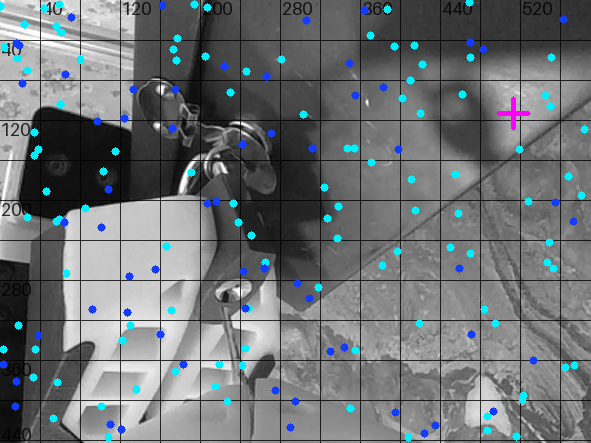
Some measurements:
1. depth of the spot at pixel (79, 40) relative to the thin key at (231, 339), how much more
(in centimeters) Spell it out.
sixty-four centimetres
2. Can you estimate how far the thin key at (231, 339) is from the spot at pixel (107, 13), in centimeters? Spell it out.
seventy-two centimetres
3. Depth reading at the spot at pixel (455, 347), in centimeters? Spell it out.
twenty-one centimetres
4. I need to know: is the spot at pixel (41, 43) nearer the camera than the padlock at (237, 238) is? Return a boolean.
false
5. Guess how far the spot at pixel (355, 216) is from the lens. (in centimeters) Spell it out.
twelve centimetres
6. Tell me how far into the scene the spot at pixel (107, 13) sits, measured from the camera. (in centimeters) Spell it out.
seventy-two centimetres
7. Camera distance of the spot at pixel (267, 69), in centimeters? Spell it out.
ten centimetres
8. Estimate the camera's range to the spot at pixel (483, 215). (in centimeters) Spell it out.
twenty-one centimetres
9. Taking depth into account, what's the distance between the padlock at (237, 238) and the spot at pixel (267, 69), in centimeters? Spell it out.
three centimetres
